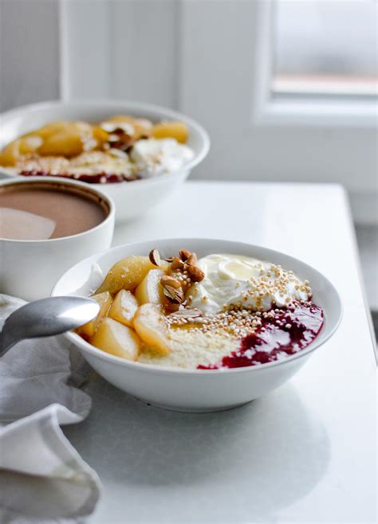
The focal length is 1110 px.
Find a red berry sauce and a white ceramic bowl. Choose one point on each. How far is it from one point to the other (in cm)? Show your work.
Red berry sauce: pixel (277, 338), depth ≈ 64.2 cm
White ceramic bowl: pixel (198, 380), depth ≈ 60.0 cm
Difference in the image plane ≈ 5.0 cm
Depth difference = 64.2 - 60.0 = 4.2 cm
Straight-line distance = sqrt(difference in the image plane^2 + depth difference^2) = sqrt(5.0^2 + 4.2^2) = 6.5 cm
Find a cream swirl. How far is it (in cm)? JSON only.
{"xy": [244, 284], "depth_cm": 68.8}
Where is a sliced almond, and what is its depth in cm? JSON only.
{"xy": [187, 313], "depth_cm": 66.9}
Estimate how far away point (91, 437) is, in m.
0.64
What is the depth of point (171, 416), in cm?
65.2
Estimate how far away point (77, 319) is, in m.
0.63
